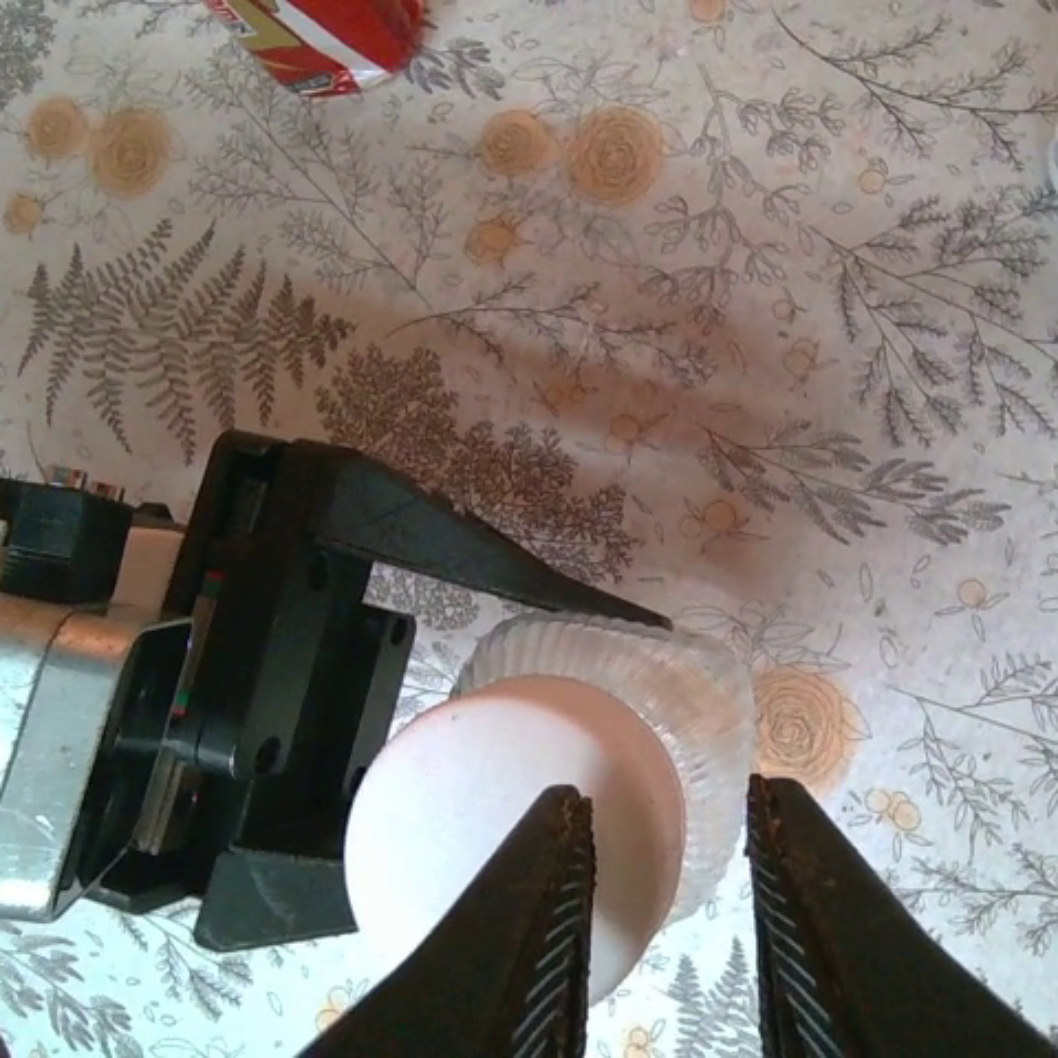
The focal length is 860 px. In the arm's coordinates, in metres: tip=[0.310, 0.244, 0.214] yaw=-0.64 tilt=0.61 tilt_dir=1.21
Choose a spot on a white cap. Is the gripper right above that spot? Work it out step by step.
White cap: pixel (459, 776)
Where the gripper would land: (686, 809)
Error right in the picture ≈ -0.029 m
Error up in the picture ≈ 0.004 m
Picture right, in the arm's axes = (cos(yaw), sin(yaw)) = (cos(-0.64), sin(-0.64)) = (0.802, -0.597)
Picture up, in the arm's axes = (-sin(yaw), cos(yaw)) = (0.597, 0.802)
Move = error right × picture right + error up × picture up = -0.029 × (0.802, -0.597) + 0.004 × (0.597, 0.802) = (-0.021, 0.021) m
Target = tip + move = (0.310, 0.244) + (-0.021, 0.021) = (0.289, 0.265) m
Distance to move = √((-0.021)² + 0.021²) = 0.030 m
Lined up (within 0.02 m)? 0.030 ≥ 0.02, so no
